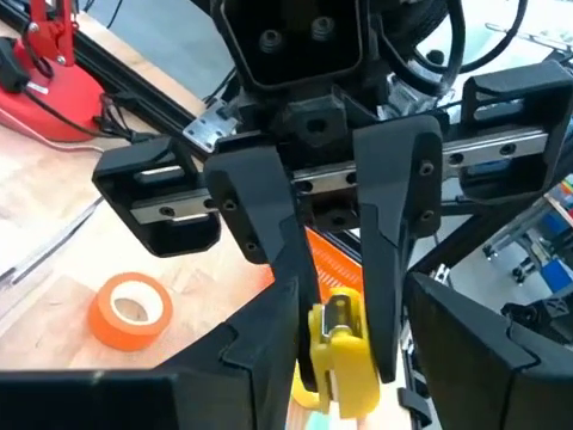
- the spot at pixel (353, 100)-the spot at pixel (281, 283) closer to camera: the spot at pixel (281, 283)
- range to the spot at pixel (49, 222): 0.36 m
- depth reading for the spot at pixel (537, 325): 0.64 m
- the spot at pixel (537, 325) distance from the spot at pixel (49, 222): 0.73 m
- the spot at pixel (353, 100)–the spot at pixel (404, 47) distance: 0.05 m
